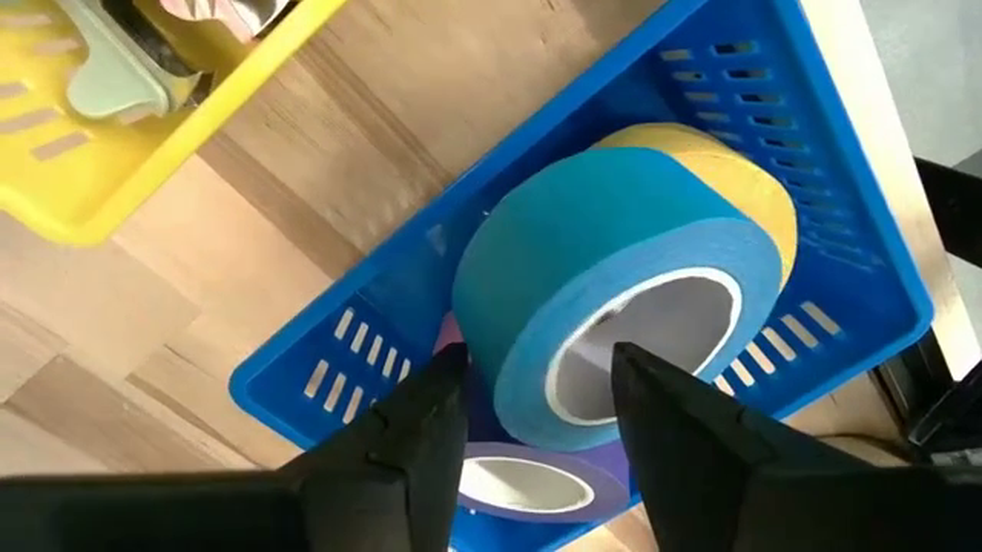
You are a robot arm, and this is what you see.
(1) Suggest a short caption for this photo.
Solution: Gripper reaching for colorful tape
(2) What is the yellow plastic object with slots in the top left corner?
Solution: It is a plastic basket.
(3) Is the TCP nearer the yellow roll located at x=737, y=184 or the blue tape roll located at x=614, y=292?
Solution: The blue tape roll.
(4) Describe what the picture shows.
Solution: A black gripper is positioned over a blue basket holding rolls of colored tape, with a yellow basket nearby on a wooden surface.
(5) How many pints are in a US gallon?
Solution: 8 pints
